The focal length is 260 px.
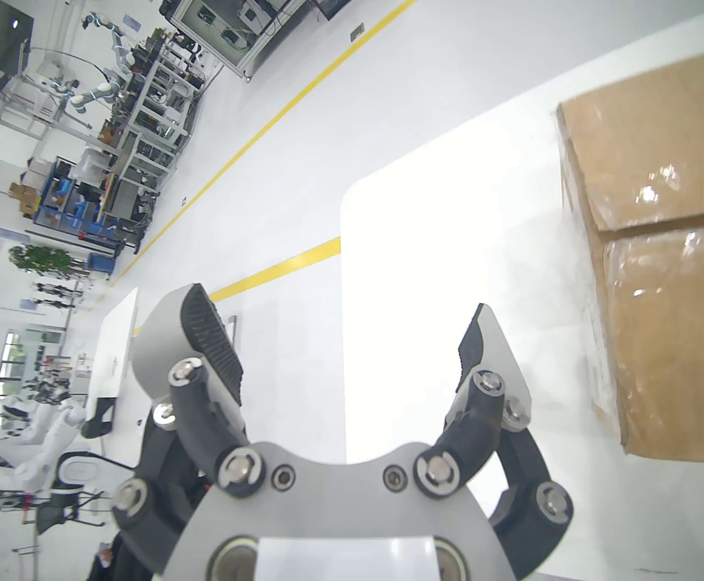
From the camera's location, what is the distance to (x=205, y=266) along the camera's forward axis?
7.582 feet

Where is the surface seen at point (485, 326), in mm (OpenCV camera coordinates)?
(60, 14, 109)

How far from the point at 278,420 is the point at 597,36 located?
214.8cm

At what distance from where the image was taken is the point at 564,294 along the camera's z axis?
0.264 meters

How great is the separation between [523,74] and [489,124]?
104.8 cm

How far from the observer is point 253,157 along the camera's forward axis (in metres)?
2.225

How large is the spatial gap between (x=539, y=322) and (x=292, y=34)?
3304 mm

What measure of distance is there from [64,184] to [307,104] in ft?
14.953

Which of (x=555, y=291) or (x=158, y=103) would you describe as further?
(x=158, y=103)

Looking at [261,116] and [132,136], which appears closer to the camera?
[261,116]

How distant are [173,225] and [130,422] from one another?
2.235 metres

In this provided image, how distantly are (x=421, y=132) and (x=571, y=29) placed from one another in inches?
26.96

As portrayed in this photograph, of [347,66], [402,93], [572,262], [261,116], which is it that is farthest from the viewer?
[261,116]

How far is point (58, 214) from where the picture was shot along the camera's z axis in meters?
3.841

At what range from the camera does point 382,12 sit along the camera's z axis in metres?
1.612

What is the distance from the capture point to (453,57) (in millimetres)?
1207

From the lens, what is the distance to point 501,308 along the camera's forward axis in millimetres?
298

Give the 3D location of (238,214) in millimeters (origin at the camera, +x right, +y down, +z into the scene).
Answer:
(-851, -644, 2138)

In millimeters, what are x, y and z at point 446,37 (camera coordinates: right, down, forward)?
(534, -1314, 1258)

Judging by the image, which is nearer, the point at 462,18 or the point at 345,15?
the point at 462,18

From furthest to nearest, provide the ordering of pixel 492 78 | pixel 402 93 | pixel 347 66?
pixel 347 66, pixel 402 93, pixel 492 78

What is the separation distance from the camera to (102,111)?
10.987 feet

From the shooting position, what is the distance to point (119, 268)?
4.421 meters
